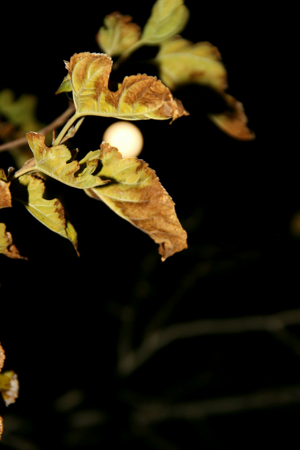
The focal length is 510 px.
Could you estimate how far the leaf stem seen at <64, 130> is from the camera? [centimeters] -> Roughly 33.6 centimeters from the viewpoint.
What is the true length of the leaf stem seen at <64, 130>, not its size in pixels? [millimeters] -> I'd put the leaf stem seen at <64, 130> at 26 millimeters.
